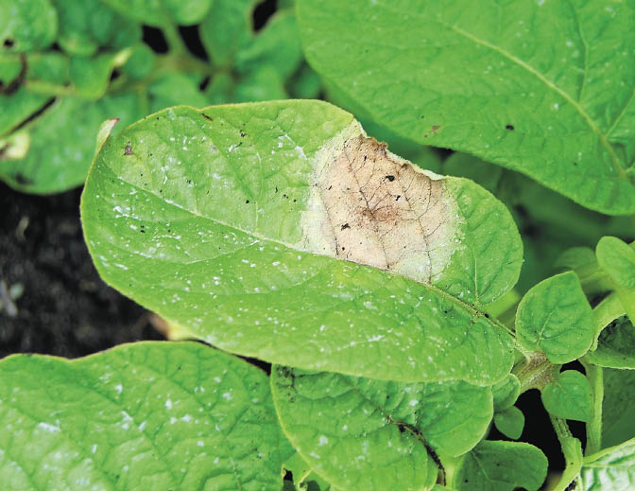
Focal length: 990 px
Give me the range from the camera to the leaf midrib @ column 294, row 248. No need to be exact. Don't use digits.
sixteen centimetres
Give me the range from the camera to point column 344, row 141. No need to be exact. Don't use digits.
sixteen centimetres
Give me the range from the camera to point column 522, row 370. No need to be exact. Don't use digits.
sixteen centimetres
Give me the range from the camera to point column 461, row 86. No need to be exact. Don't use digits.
seventeen centimetres
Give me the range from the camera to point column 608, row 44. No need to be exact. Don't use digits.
seventeen centimetres
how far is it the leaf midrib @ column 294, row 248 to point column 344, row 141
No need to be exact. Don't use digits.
two centimetres
